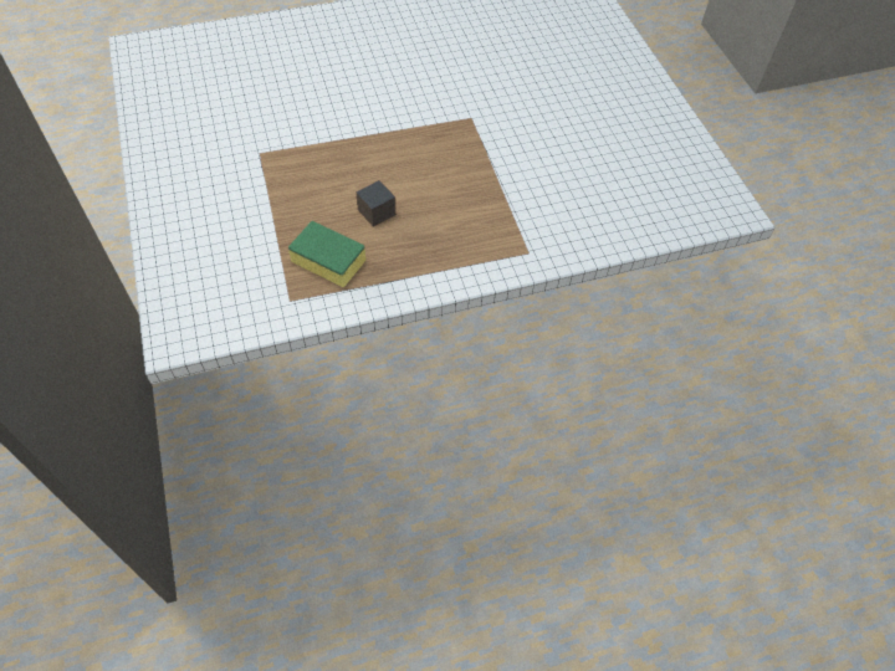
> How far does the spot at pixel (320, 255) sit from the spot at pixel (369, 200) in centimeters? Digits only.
11.0
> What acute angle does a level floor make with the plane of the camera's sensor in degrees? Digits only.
33
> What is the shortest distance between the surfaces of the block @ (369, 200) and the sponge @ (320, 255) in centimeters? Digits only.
5.3
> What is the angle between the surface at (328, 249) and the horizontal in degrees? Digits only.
0
